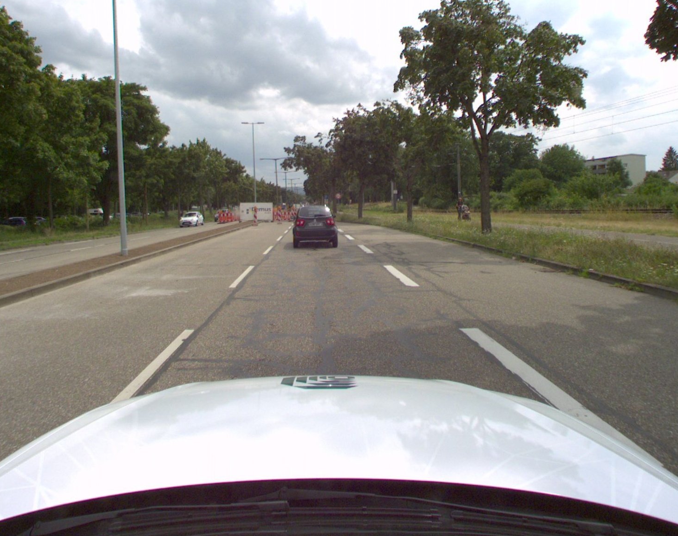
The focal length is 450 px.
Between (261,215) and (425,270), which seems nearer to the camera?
(425,270)

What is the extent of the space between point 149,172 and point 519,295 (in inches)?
1453

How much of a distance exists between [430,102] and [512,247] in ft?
19.5

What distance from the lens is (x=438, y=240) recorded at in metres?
19.3

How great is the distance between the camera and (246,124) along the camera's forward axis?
45.0m

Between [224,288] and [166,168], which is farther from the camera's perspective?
[166,168]

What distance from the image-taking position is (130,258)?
12.6 metres

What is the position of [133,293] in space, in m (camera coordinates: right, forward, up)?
(-3.78, 8.16, -0.44)

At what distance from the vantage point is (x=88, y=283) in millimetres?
9191

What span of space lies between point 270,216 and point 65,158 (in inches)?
769

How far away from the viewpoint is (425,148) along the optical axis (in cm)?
3053

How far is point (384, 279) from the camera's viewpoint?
945 centimetres

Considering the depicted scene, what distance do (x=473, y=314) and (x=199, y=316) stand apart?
3796 mm

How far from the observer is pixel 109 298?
7.77m

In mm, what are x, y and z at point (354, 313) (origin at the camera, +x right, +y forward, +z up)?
(203, 6737, -623)

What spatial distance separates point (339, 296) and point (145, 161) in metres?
35.6

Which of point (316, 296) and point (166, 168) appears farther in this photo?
point (166, 168)

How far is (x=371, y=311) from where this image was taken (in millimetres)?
6615

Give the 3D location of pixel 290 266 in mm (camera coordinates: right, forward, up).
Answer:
(-1273, 11499, 61)

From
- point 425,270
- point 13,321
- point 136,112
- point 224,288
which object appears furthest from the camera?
point 136,112

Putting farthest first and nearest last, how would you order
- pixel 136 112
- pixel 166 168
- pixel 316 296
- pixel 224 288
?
1. pixel 136 112
2. pixel 166 168
3. pixel 224 288
4. pixel 316 296

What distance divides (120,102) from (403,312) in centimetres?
1122

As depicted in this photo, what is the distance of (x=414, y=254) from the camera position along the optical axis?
564 inches
